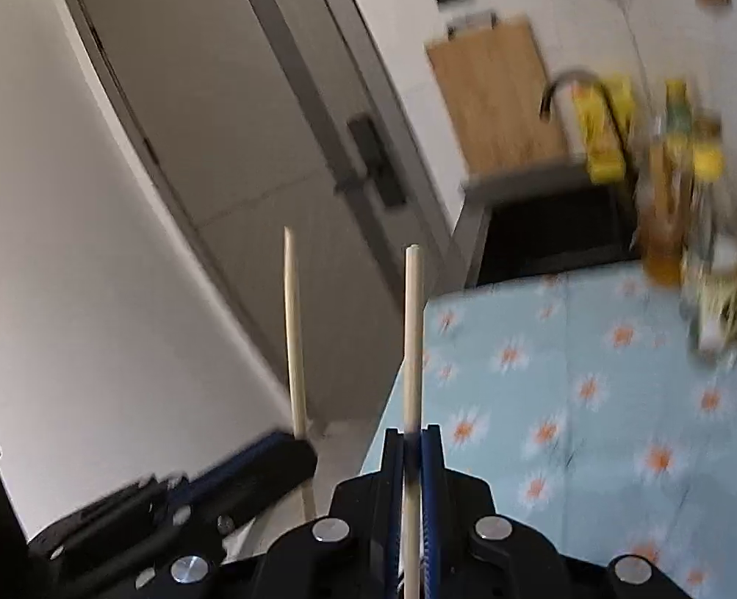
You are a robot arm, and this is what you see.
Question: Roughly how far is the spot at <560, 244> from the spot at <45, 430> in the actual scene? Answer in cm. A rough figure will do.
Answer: Approximately 150 centimeters.

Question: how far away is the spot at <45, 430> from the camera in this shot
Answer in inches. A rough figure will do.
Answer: Somewhere near 40 inches.

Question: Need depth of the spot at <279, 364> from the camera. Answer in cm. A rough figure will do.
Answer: It's 184 centimeters away.

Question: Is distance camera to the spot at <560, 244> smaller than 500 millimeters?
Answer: no

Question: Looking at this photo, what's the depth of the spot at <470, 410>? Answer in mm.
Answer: Close to 535 millimeters.

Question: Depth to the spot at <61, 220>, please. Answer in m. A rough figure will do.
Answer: 1.18 meters, roughly.

